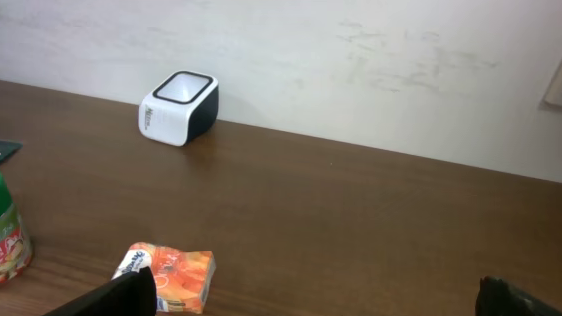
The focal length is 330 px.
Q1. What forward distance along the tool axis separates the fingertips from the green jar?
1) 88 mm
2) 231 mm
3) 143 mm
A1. 3

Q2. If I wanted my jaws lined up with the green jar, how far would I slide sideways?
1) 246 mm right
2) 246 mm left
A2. 2

